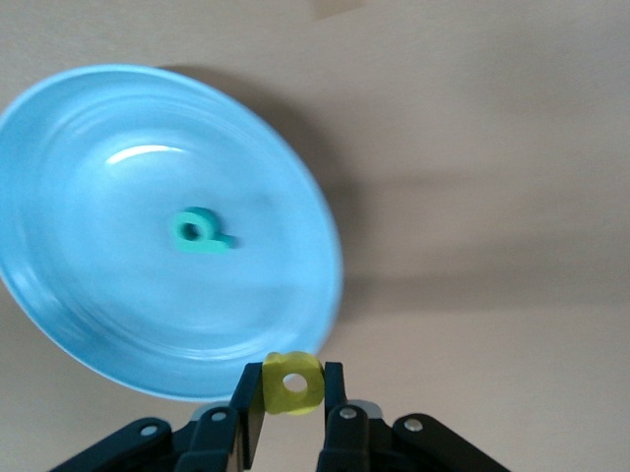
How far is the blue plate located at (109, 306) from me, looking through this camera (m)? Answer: approx. 0.243 m
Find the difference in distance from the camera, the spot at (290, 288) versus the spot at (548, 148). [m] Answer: approx. 0.040 m
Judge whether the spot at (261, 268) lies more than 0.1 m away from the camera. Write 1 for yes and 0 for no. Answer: 1
